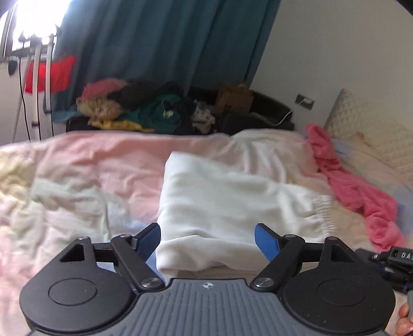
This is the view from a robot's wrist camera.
Query: So how far away from us is the pink garment located at <356, 188> in this picture, in millimeters? Digits only.
Result: 751
Query: What's the length of the vector from the pink garment located at <356, 188> to the bed located at <85, 166>, in millimeters? Digits only.
Result: 1079
Query: Does the camera see the bed located at <85, 166> from a shorter distance than the spot at <180, 124>?
Result: Yes.
Query: How far is the spot at <90, 221> from where the picture was taken, in millimeters? Digits only.
Result: 296
Query: how far away is the spot at <95, 158> from the camera in this shot
Give it in millimeters. Digits only.
Result: 380
